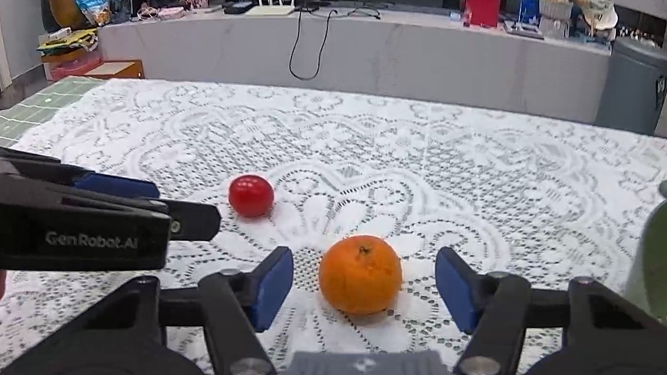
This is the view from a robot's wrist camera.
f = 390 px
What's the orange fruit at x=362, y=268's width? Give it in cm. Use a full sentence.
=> The physical width of the orange fruit at x=362, y=268 comes out to 4.4 cm.
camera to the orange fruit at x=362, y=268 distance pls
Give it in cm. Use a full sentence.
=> Along the camera's viewing axis, the orange fruit at x=362, y=268 is 19.2 cm out.
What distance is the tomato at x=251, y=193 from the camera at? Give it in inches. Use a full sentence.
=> The camera is separated from the tomato at x=251, y=193 by 10.3 in.
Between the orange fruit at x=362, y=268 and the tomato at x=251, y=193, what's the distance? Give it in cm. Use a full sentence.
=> The real-world distance between the orange fruit at x=362, y=268 and the tomato at x=251, y=193 is approximately 10.8 cm.
